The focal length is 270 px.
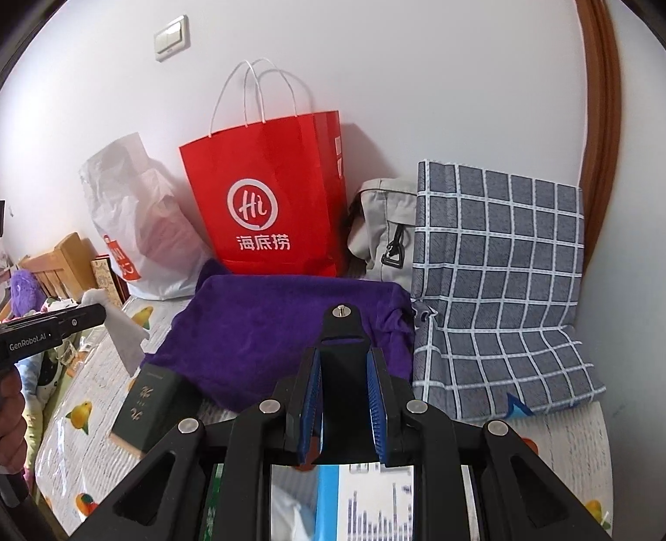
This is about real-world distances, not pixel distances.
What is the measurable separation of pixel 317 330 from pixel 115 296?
81.5cm

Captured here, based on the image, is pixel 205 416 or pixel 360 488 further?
pixel 205 416

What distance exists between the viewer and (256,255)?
437mm

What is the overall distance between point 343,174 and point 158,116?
43.0cm

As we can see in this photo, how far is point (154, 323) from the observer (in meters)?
0.420

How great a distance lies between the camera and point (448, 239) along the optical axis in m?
0.291

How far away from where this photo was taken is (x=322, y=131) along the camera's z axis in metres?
0.322

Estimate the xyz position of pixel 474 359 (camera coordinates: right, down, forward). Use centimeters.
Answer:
(17.2, 10.6, 28.0)

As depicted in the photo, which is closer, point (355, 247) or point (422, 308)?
point (422, 308)

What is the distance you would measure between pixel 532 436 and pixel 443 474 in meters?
0.290

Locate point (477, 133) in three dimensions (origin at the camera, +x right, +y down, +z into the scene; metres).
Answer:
(0.240, -0.237, 0.363)

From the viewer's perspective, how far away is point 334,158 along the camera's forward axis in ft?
1.233

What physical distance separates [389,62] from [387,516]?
0.553m

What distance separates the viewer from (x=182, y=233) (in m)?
0.431

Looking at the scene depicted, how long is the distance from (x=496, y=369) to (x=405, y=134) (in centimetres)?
37.6

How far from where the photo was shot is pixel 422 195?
295mm

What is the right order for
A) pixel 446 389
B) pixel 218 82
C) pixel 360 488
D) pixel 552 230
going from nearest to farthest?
pixel 360 488 < pixel 446 389 < pixel 552 230 < pixel 218 82

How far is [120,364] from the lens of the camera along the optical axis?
0.346 metres

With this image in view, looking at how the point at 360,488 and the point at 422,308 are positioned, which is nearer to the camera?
the point at 360,488

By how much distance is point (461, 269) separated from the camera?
29.7 cm

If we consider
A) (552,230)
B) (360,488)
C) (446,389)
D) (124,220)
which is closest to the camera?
(360,488)

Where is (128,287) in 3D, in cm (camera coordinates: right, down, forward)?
(-47.0, 3.0, 48.5)

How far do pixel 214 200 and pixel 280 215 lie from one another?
117 millimetres
